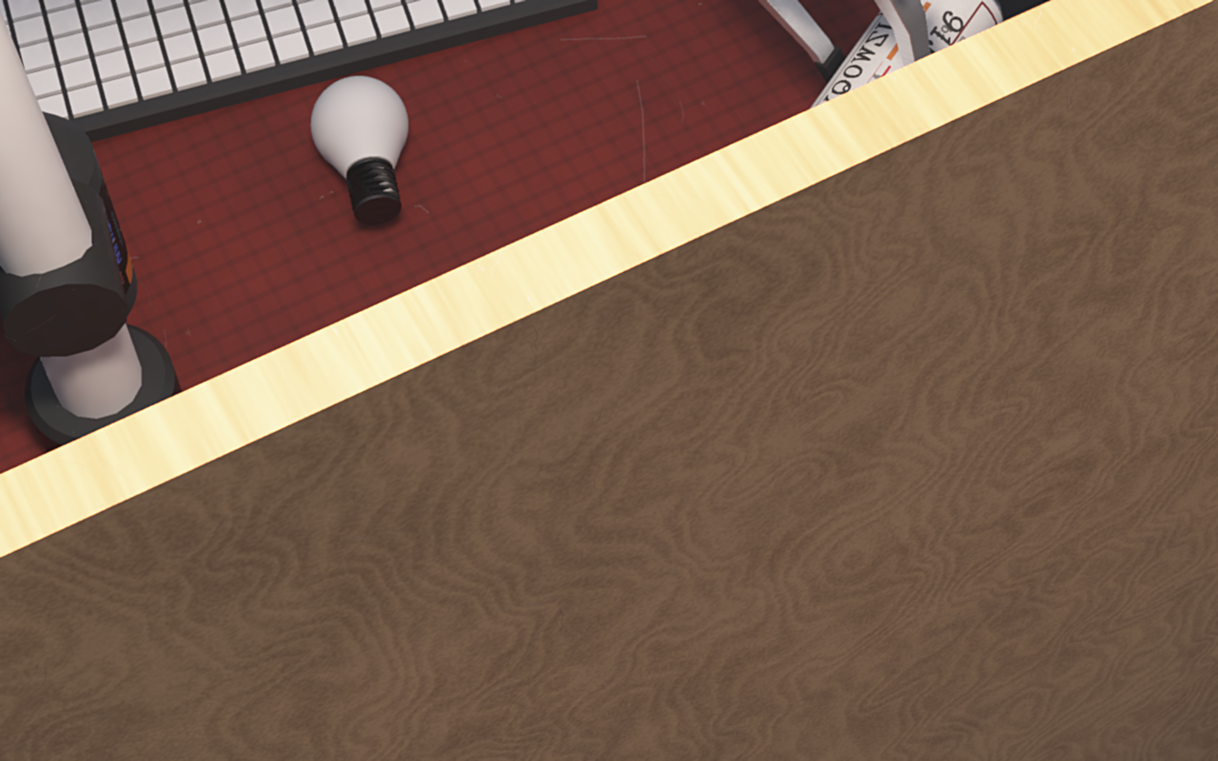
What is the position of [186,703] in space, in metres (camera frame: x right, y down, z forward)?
(-0.112, 0.086, 0.659)

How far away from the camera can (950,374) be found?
2.408 ft

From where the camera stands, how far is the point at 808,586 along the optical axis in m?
0.808

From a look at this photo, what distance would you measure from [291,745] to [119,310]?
454 mm

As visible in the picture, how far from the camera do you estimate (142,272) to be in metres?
1.294

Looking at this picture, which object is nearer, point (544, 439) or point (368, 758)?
point (544, 439)

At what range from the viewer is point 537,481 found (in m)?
0.659

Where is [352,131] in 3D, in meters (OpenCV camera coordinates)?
(-0.133, -0.129, 1.283)

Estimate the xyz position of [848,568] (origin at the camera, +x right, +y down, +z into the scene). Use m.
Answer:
(0.079, 0.062, 0.813)

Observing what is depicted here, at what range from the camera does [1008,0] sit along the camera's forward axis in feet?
8.493

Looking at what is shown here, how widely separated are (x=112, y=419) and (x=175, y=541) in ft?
2.070

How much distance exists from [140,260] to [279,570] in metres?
0.699

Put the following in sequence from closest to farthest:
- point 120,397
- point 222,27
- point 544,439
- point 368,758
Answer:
1. point 544,439
2. point 368,758
3. point 120,397
4. point 222,27

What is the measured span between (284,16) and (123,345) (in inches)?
10.26

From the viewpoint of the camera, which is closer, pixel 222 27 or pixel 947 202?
pixel 947 202

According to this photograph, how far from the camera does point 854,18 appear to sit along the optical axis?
53.95 inches

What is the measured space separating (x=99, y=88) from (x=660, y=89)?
0.997ft

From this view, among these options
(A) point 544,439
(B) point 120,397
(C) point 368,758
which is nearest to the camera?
(A) point 544,439

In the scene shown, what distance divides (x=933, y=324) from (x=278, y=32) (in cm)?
72.7

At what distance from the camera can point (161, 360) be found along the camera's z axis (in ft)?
4.016

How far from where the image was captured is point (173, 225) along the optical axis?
1.309 metres

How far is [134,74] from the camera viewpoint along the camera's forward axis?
1344 millimetres

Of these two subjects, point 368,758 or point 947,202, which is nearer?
point 947,202
